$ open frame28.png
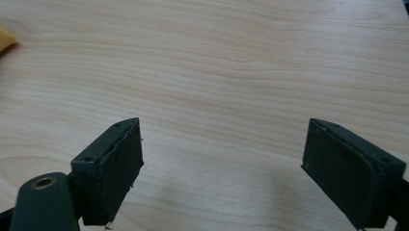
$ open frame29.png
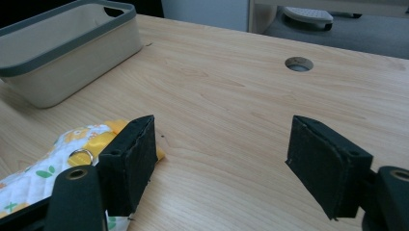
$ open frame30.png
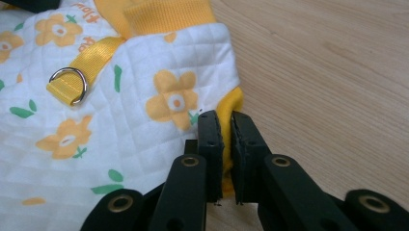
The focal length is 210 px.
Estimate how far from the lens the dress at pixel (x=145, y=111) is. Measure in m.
0.099 metres

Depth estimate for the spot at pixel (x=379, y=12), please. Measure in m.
0.153 metres

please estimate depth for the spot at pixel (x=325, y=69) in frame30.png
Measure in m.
0.132 metres

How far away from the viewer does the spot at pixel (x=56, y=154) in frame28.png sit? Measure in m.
0.132 metres

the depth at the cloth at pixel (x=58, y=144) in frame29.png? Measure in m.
0.241 metres

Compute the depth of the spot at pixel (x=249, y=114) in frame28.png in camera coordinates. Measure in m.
0.141 metres

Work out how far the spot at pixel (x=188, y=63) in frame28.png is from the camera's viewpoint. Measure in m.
0.171 metres

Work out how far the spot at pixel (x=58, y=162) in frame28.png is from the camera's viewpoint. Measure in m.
0.129 metres

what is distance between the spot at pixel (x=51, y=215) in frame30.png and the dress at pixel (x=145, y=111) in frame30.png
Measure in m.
0.061 metres

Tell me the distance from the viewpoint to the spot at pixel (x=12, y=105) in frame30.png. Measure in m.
0.119 metres

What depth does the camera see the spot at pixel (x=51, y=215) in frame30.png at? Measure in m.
0.091 metres

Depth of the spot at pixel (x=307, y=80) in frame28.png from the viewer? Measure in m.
0.155 metres

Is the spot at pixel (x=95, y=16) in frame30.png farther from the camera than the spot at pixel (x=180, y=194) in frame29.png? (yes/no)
no

